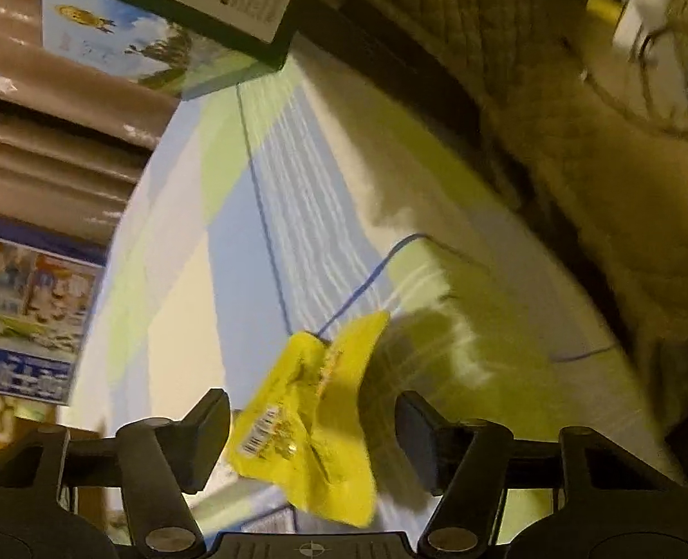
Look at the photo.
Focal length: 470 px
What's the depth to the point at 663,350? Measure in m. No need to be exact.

0.39 m.

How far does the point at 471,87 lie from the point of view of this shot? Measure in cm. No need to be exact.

56 cm.

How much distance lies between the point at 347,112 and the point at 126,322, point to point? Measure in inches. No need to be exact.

16 in.

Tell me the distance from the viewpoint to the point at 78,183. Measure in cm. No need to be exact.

150 cm.

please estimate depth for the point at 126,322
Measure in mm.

544 mm.

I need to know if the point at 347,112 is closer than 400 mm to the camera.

Yes.

